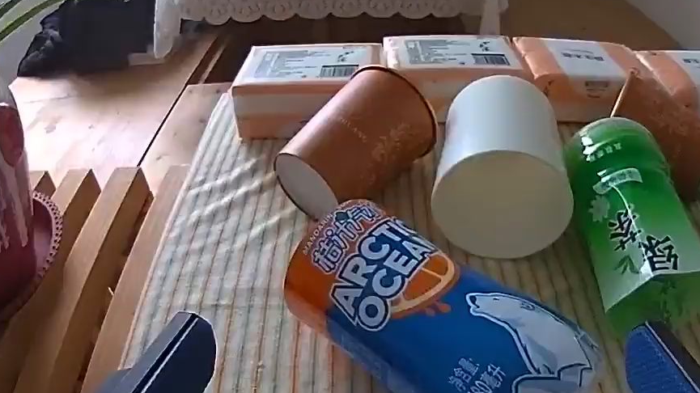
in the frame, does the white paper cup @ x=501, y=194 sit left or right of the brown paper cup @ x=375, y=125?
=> right
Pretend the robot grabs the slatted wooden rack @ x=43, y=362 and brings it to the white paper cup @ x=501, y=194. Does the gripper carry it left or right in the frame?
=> right
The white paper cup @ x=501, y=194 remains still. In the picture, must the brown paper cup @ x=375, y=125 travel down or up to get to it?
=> down
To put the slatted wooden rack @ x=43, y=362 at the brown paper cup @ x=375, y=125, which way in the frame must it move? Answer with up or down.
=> up
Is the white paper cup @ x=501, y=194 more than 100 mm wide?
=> no
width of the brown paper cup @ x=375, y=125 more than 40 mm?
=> yes
